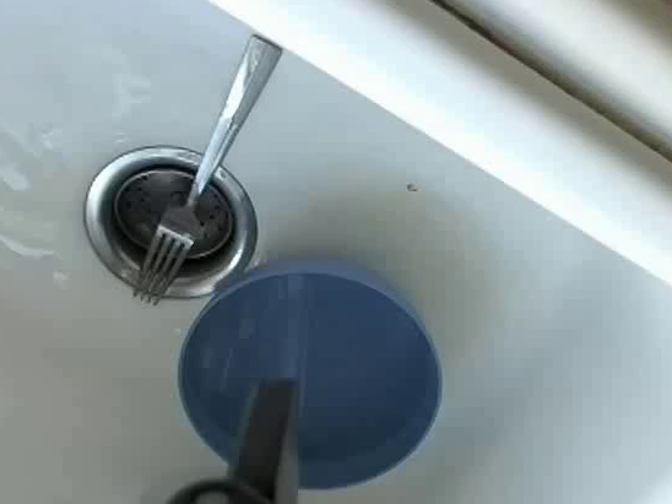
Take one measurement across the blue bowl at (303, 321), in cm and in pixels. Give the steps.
Physical size ≈ 17.6 cm
Edge pixels: (179, 375), (439, 375)
Size in pixels = 439 − 179 = 260 px
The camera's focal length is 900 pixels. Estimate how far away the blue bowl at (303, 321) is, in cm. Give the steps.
Distance from the camera = focal length × physical size ÷ size in pixels = 900 × 17.6 ÷ 260 = 60.9 cm
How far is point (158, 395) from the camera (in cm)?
69.0
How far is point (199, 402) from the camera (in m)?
0.617
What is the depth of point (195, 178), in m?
0.607
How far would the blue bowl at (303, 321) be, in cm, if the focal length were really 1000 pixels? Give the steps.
Distance from the camera = focal length × physical size ÷ size in pixels = 1000 × 17.6 ÷ 260 = 67.7 cm
